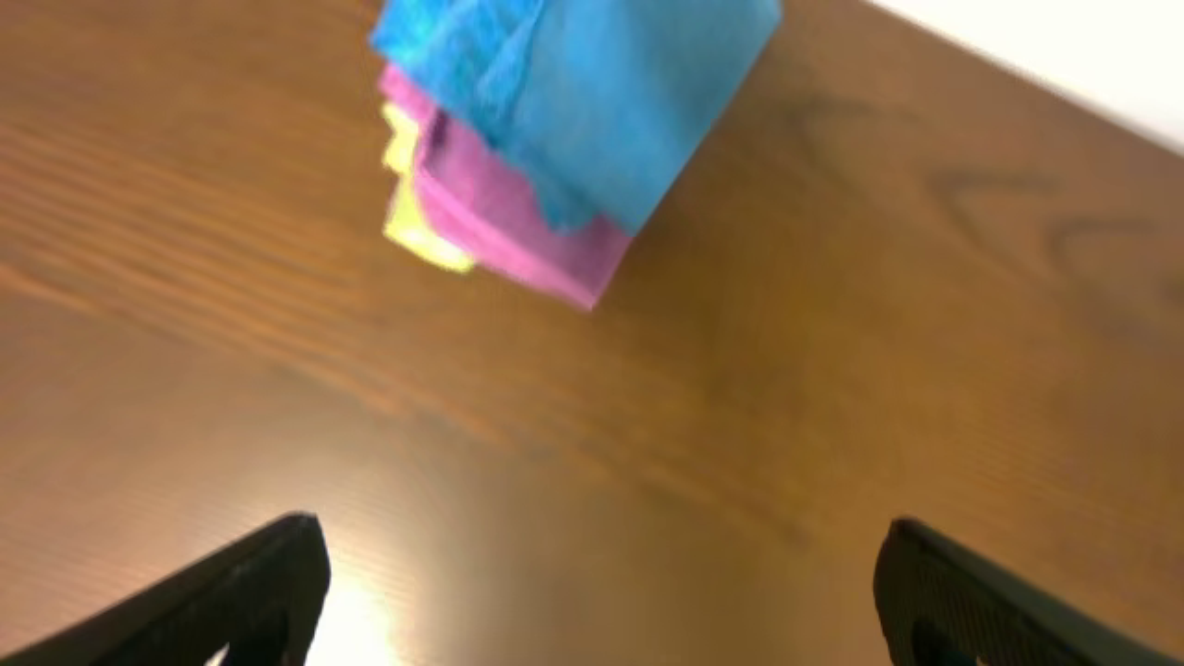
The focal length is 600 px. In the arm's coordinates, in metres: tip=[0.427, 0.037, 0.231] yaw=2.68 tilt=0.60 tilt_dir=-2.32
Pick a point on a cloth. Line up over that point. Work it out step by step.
Cloth: at (531, 52)
Going straight down, the gripper lands at: (508, 445)
Error right in the image: about -0.003 m
Error up in the image: about 0.159 m
Image right, in the arm's axes = (cos(yaw), sin(yaw)) = (cos(2.68), sin(2.68)) = (-0.895, 0.445)
Image up, in the arm's axes = (-sin(yaw), cos(yaw)) = (-0.445, -0.895)
Move = error right * image right + error up * image up = -0.003 * (-0.895, 0.445) + 0.159 * (-0.445, -0.895) = (-0.068, -0.144) m
New position = tip + move = (0.427, 0.037) + (-0.068, -0.144) = (0.359, -0.107) m
Distance to move = sqrt((-0.068)^2 + (-0.144)^2) = 0.159 m
Lined up before moving (within 0.02 m)? 0.159 >= 0.02, so no
